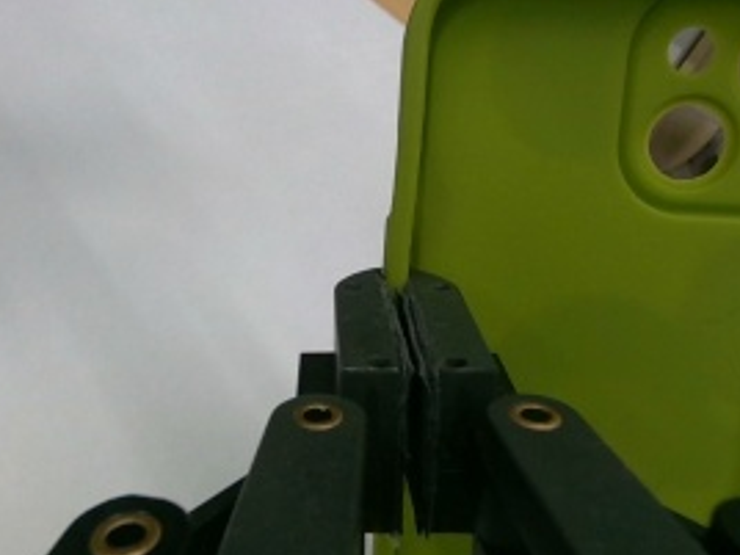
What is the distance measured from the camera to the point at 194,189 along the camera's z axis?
28.0 cm

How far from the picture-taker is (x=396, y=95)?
1.286ft

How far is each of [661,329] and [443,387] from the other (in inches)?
2.09

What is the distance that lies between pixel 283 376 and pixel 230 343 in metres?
0.03

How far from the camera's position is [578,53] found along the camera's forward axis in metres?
0.09

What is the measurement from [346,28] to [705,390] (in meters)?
0.40

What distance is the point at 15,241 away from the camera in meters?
0.23

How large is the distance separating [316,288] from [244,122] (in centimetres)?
12.1

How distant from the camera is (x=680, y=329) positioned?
0.10m

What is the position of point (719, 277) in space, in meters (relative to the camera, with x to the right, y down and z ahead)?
(0.057, 0.000, 0.101)

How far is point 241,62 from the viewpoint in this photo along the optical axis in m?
0.37

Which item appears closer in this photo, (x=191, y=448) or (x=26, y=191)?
(x=191, y=448)

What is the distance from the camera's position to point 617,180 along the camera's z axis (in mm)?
96

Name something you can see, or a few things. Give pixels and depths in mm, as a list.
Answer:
- case (611, 285): 101 mm

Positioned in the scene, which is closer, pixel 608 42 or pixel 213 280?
pixel 608 42

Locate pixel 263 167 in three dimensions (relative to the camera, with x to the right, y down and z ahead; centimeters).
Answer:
(-5.5, -5.7, 30.6)

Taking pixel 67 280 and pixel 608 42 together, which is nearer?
pixel 608 42

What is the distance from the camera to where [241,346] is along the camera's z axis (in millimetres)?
229
